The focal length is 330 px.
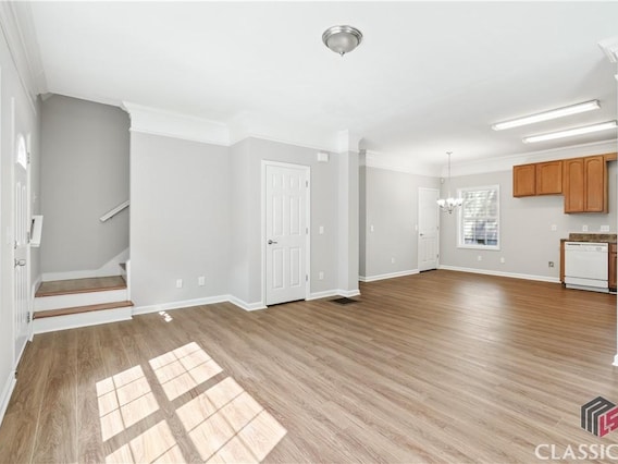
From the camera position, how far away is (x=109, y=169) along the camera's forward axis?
517 cm

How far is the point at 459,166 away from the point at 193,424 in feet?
27.4

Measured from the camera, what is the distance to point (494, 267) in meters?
7.79

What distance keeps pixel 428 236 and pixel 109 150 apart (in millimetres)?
7185

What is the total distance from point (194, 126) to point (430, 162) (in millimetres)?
5863

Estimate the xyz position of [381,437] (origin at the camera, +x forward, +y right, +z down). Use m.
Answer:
(1.92, 0.43, 1.21)

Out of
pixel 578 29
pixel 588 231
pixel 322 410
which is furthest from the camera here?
pixel 588 231

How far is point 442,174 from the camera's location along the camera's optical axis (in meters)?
8.78

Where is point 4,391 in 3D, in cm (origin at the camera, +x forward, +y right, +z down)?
(233, -208, 109)

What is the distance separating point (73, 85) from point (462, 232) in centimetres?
832

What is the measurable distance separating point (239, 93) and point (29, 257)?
9.56 feet

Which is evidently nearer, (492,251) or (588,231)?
(588,231)

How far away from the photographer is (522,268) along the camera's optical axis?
7291 millimetres

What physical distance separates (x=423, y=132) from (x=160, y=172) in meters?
4.26

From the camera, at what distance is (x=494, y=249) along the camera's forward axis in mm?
7757

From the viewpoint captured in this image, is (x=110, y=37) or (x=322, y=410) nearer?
(x=322, y=410)

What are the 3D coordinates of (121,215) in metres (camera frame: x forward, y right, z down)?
(5.31, -2.96, -0.27)

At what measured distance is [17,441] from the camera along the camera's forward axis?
1.94 meters

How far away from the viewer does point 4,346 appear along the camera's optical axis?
2.38 metres

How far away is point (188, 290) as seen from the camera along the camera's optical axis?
4999 mm

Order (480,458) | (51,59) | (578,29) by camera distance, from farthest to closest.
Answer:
(51,59) → (578,29) → (480,458)

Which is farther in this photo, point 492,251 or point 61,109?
point 492,251

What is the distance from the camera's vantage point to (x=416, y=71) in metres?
3.37
